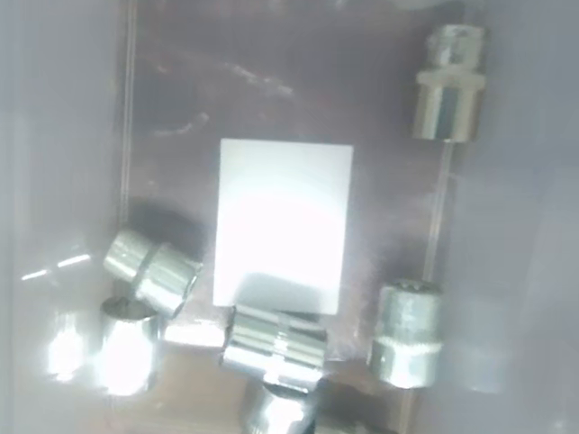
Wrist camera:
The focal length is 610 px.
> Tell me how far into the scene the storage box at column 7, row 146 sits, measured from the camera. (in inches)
3.8 inches
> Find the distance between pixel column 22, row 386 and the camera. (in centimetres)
11.3 centimetres
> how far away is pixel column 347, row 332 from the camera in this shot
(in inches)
7.1 inches
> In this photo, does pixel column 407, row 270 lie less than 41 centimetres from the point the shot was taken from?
yes
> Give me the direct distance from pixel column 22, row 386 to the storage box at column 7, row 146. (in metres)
0.045 metres
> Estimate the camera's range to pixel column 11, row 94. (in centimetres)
9.7 centimetres
